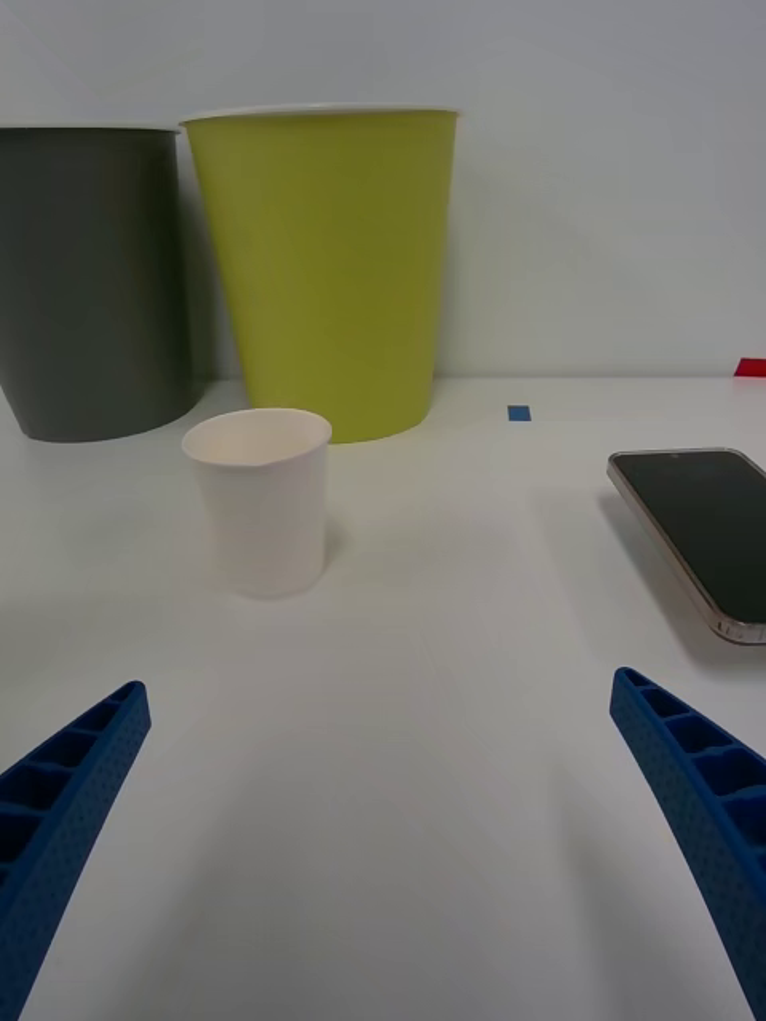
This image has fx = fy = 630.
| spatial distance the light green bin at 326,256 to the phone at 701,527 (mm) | 293 |
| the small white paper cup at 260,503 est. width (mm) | 60 |
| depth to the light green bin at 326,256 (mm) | 426 |
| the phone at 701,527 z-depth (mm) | 301 |
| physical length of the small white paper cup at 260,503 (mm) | 99 |
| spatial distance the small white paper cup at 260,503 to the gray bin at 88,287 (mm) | 291 |
